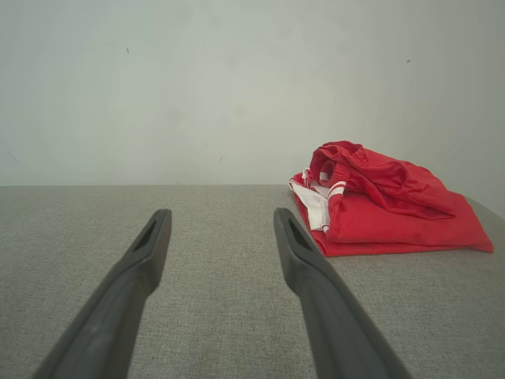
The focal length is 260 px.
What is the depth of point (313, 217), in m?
0.264
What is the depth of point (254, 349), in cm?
16.4
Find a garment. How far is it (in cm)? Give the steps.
Position in the image: (383, 206)
Edges: (389, 157), (391, 253)
Apparent span = sqrt((391 - 389)^2 + (253 - 157)^2) = 96 px
Real span ≈ 9.6 cm
Distance from the camera = focal length * real span / apparent span = 260 * 9.6 / 96 = 26.0 cm
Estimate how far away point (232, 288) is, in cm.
20.3
